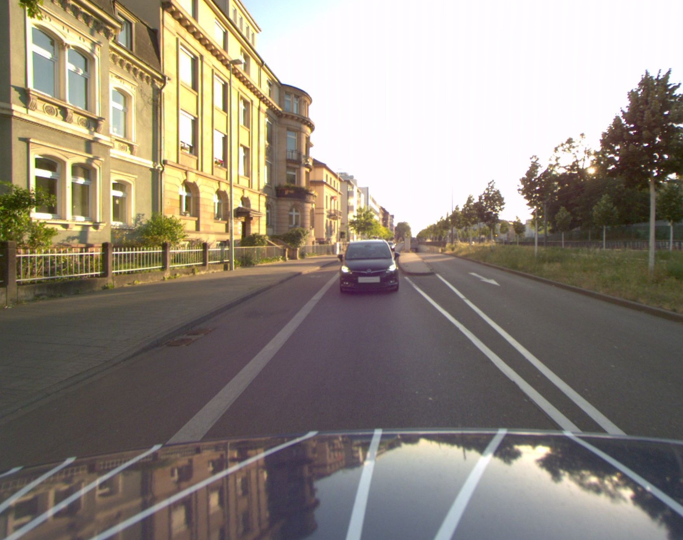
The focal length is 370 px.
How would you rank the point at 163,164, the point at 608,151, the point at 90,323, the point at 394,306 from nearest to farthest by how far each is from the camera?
the point at 90,323, the point at 394,306, the point at 608,151, the point at 163,164

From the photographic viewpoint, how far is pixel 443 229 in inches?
2649

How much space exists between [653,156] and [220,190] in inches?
895

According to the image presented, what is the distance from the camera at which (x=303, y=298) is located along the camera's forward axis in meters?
11.4

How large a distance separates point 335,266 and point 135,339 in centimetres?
1817

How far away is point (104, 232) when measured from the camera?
1441 centimetres

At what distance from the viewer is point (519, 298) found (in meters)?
9.56

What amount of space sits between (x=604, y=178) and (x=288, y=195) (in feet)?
92.2

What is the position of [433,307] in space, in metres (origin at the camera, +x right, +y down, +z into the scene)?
(2.32, 0.91, 8.98)

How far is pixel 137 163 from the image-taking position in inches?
687

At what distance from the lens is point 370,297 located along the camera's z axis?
11017 millimetres

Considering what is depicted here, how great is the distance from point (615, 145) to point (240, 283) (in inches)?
520

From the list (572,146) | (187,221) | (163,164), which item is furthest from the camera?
(572,146)

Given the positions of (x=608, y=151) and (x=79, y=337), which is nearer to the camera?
(x=79, y=337)

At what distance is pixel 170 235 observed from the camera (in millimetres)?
18290

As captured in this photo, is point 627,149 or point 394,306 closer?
point 394,306

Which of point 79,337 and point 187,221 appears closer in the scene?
point 79,337

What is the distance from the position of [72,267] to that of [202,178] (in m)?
12.2

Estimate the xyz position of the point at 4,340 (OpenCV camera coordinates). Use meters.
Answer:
(-5.44, 1.12, 6.74)

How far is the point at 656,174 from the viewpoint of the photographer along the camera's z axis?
9669 mm

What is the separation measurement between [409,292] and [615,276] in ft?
25.9

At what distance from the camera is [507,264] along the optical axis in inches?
764

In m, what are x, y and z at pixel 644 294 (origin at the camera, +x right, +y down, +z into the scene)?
(7.09, 0.57, 7.92)
